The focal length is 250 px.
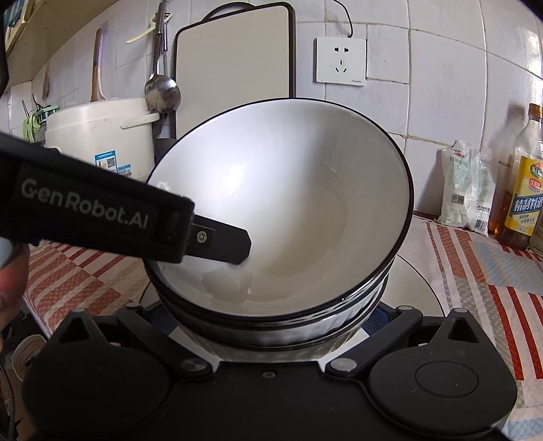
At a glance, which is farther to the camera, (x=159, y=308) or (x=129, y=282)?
(x=129, y=282)

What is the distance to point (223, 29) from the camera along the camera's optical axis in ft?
1.177

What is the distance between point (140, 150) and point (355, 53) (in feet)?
1.492

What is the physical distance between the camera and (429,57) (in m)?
0.270

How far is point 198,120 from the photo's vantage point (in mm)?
480

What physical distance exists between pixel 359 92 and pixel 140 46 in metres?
0.551

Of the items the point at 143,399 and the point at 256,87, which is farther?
the point at 256,87

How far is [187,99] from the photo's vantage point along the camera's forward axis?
46.5 centimetres

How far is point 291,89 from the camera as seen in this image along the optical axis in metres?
0.380

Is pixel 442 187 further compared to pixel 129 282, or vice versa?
pixel 442 187

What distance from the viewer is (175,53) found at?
41.9 centimetres

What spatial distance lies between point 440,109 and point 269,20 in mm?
333

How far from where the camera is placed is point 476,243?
1.012 ft

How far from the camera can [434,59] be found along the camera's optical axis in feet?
0.882

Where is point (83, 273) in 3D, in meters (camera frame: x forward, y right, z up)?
(0.318, -0.291, -0.060)

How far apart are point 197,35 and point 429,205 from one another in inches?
22.63

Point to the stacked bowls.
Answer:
[288,210]

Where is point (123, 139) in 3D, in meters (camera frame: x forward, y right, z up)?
(0.417, -0.287, 0.190)
